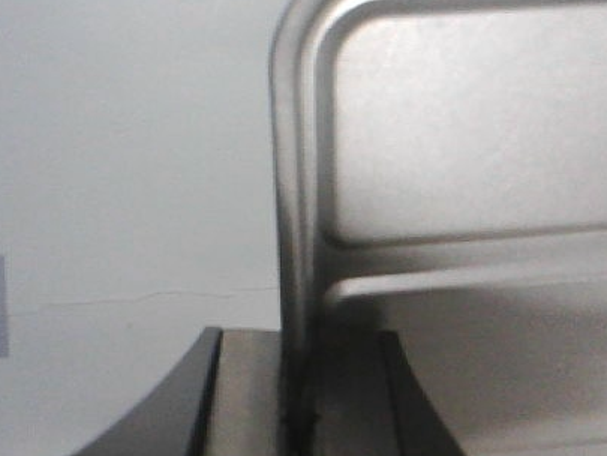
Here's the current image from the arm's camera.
### What is the depth value of the point at (245, 432)? Use millimeters.
94

### distance camera the point at (381, 260)
Use millimeters.
116

### Could you estimate how far the point at (600, 80) is from the camera? Use millimeters.
115

### Find the distance between the point at (297, 59) and the camera. Use millimeters.
103

### Estimate the distance from the camera to the point at (417, 347). Use millimeters.
122

### How far is the point at (321, 362) from me, looking through this camera? Use millimeters.
105

### At what distance from the camera does the point at (414, 308) appear? Use millimeters.
118

